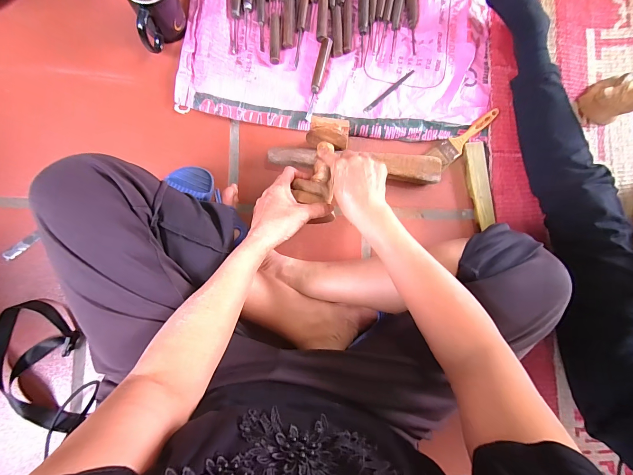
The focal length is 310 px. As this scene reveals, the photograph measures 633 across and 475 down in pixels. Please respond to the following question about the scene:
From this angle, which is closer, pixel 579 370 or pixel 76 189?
pixel 76 189

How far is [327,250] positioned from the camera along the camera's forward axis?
0.60 m

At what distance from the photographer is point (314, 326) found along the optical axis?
19.88 inches

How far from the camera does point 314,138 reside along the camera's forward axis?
22.29 inches

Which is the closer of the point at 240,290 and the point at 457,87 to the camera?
the point at 240,290

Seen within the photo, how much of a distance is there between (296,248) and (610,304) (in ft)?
1.81

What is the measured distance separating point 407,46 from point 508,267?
1.629 ft

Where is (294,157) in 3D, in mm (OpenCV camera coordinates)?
(-42, -149, 576)

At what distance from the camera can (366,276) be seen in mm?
487

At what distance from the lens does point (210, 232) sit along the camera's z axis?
1.394 ft

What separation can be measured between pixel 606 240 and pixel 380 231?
409 mm

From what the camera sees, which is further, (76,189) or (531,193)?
(531,193)

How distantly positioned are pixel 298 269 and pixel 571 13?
2.712 feet

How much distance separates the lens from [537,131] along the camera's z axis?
0.61 metres

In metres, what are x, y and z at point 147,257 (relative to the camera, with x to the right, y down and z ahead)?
(-0.202, 0.024, 0.370)

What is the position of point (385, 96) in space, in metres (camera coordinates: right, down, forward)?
(0.141, -0.289, 0.631)

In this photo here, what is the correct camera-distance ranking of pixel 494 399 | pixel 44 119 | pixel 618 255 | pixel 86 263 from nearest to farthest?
pixel 494 399, pixel 86 263, pixel 618 255, pixel 44 119

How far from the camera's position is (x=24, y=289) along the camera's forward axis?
532mm

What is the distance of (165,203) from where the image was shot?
393 mm

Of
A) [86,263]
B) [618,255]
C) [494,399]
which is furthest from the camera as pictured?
[618,255]

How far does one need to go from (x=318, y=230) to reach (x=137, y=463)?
0.44m

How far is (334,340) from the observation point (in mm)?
506

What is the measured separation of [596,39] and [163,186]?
95.6 cm
